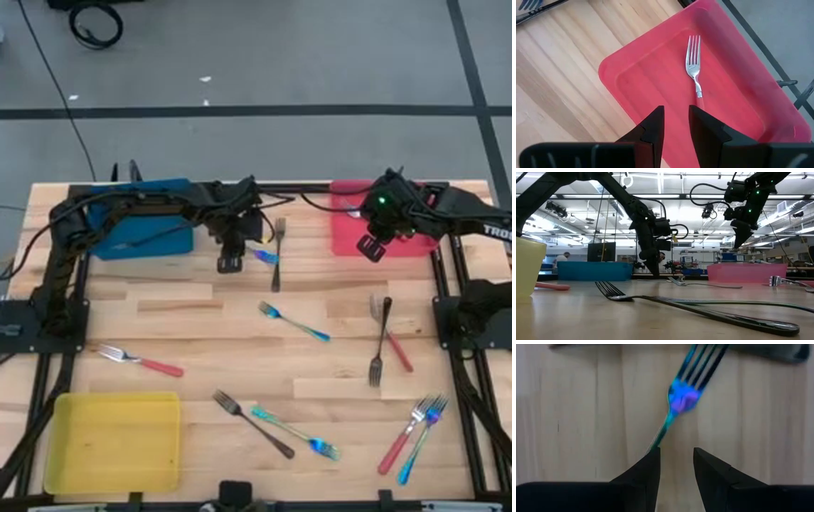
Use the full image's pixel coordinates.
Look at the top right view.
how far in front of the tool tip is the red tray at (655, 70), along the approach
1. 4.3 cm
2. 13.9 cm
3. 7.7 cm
2
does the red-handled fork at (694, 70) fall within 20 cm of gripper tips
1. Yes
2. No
1
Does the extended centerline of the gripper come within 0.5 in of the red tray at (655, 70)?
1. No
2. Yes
1
